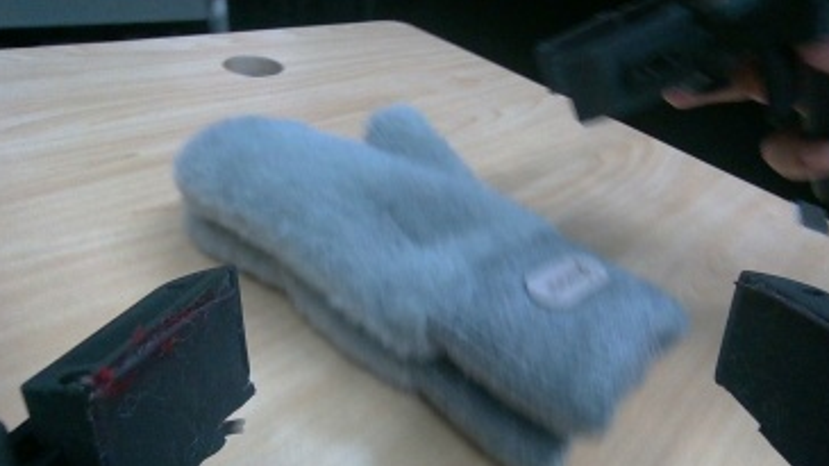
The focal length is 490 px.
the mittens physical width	9.4 centimetres
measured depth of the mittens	19.7 centimetres
